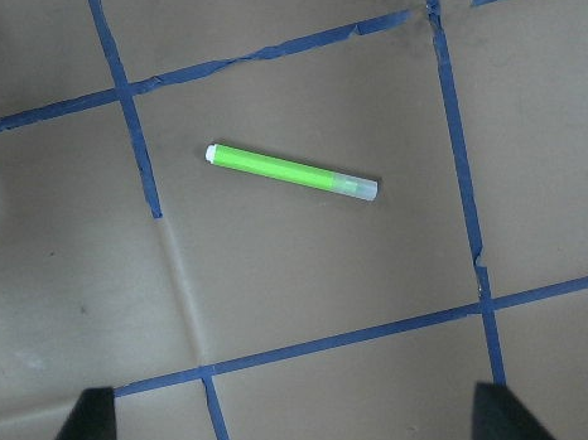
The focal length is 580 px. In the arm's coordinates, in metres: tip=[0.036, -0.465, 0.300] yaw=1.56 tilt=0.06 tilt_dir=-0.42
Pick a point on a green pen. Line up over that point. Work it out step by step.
Green pen: at (223, 155)
Where the gripper would land: (272, 205)
Offset right in the image ≈ -0.036 m
Offset up in the image ≈ 0.041 m
Image right, in the arm's axes = (cos(yaw), sin(yaw)) = (cos(1.56), sin(1.56)) = (0.011, 1.000)
Image up, in the arm's axes = (-sin(yaw), cos(yaw)) = (-1.000, 0.011)
Move = offset right × image right + offset up × image up = -0.036 × (0.011, 1.000) + 0.041 × (-1.000, 0.011) = (-0.041, -0.036) m
Goal = tip + move = (0.036, -0.465) + (-0.041, -0.036) = (-0.005, -0.501) m
Distance to move = √((-0.041)² + (-0.036)²) = 0.055 m
Lined up already (within 0.02 m)? 0.055 ≥ 0.02, so no
